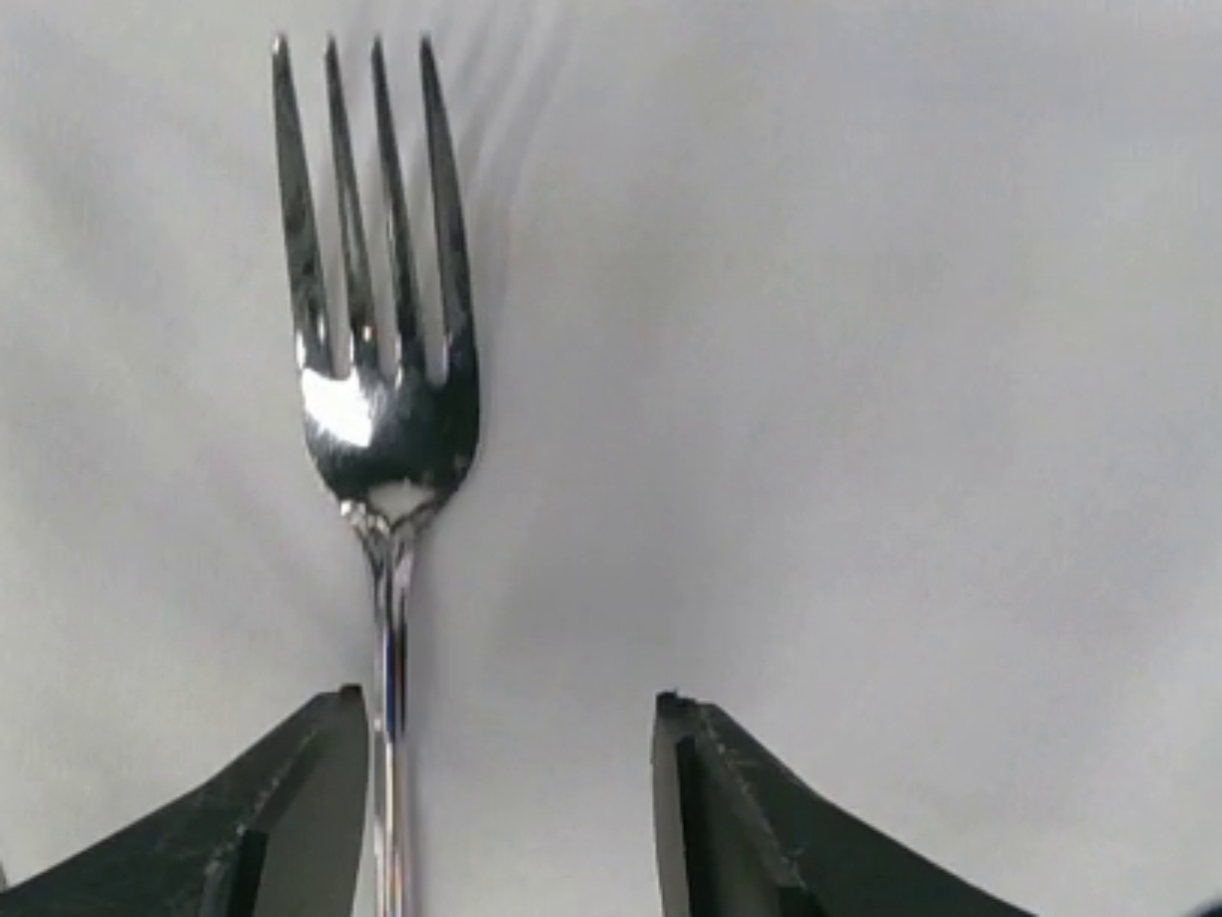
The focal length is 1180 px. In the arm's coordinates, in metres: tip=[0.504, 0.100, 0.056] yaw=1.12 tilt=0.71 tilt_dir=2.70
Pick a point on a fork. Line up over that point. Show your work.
Fork: pixel (378, 442)
Going straight down, the gripper lands at: (517, 668)
Error right in the picture ≈ -0.020 m
Error up in the picture ≈ 0.035 m
Picture right, in the arm's axes = (cos(yaw), sin(yaw)) = (cos(1.12), sin(1.12)) = (0.436, 0.900)
Picture up, in the arm's axes = (-sin(yaw), cos(yaw)) = (-0.900, 0.436)
Move = error right × picture right + error up × picture up = -0.020 × (0.436, 0.900) + 0.035 × (-0.900, 0.436) = (-0.040, -0.003) m
Goal = tip + move = (0.504, 0.100) + (-0.040, -0.003) = (0.464, 0.097) m
Length of the move = √((-0.040)² + (-0.003)²) = 0.040 m
Lined up to begin with (within 0.02 m)? 0.040 ≥ 0.02, so no
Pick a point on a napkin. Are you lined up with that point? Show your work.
Napkin: pixel (920, 319)
Going straight down, the gripper lands at: (517, 668)
Error right in the picture ≈ 0.059 m
Error up in the picture ≈ 0.053 m
Picture right, in the arm's axes = (cos(yaw), sin(yaw)) = (cos(1.12), sin(1.12)) = (0.436, 0.900)
Picture up, in the arm's axes = (-sin(yaw), cos(yaw)) = (-0.900, 0.436)
Move = error right × picture right + error up × picture up = 0.059 × (0.436, 0.900) + 0.053 × (-0.900, 0.436) = (-0.022, 0.076) m
Goal = tip + move = (0.504, 0.100) + (-0.022, 0.076) = (0.482, 0.176) m
Length of the move = √((-0.022)² + 0.076²) = 0.079 m
Lined up (within 0.02 m)? 0.079 ≥ 0.02, so no
